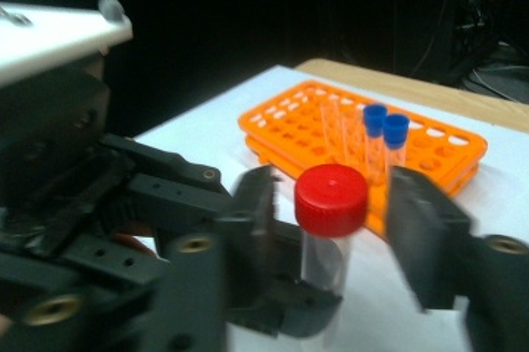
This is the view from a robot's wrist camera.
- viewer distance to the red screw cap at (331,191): 8 cm.
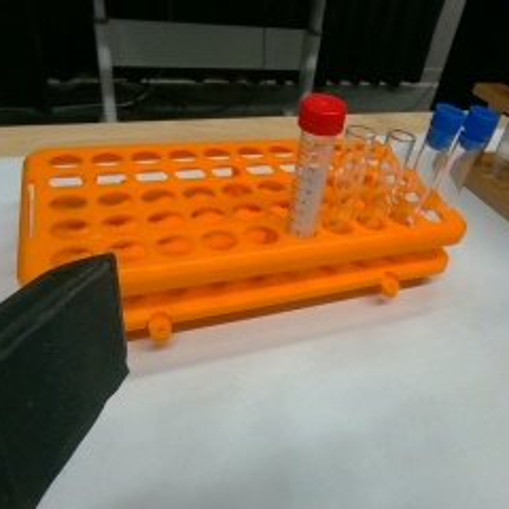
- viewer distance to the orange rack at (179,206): 25 cm.
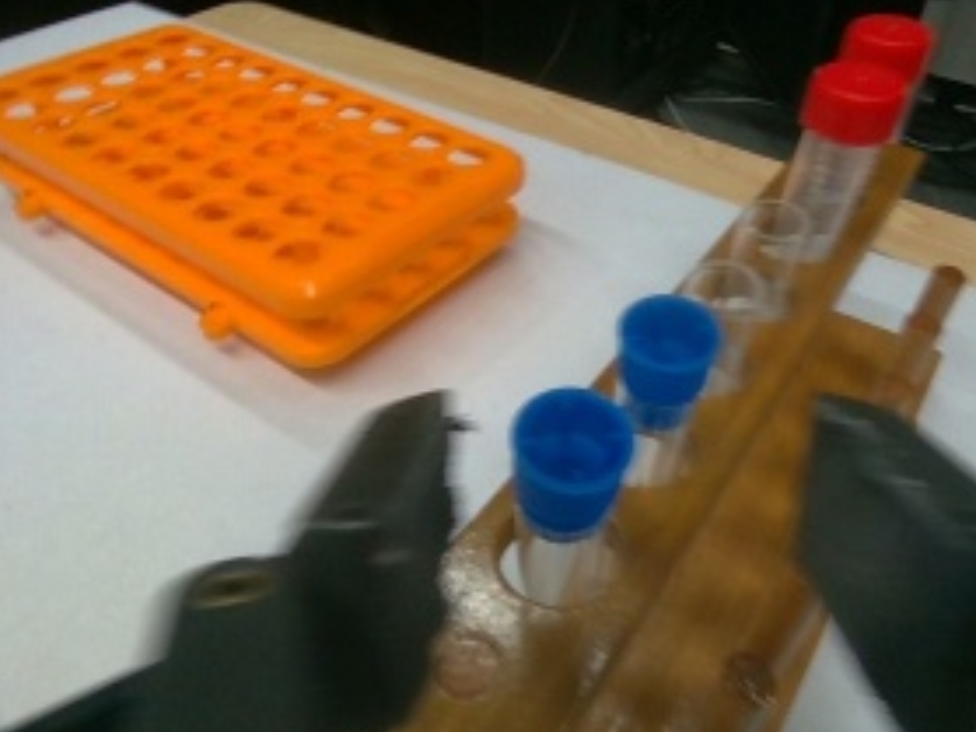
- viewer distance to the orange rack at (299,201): 29 cm.
